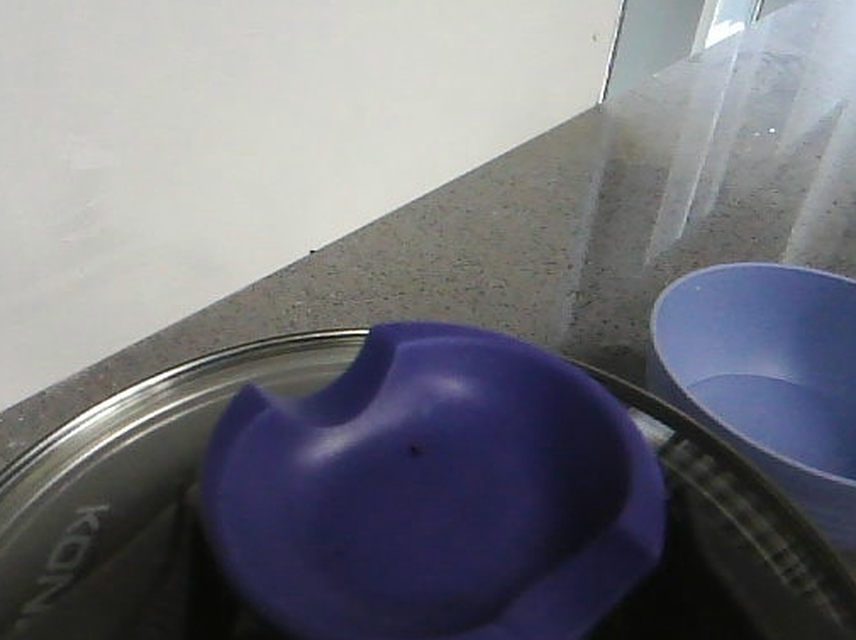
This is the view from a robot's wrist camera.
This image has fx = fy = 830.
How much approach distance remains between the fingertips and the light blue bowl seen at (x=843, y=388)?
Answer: 26.4 centimeters
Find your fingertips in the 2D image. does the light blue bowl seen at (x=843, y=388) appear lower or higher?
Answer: higher
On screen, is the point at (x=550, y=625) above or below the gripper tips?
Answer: below
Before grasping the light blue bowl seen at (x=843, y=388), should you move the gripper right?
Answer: yes
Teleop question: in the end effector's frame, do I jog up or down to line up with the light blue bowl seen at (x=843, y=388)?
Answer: down
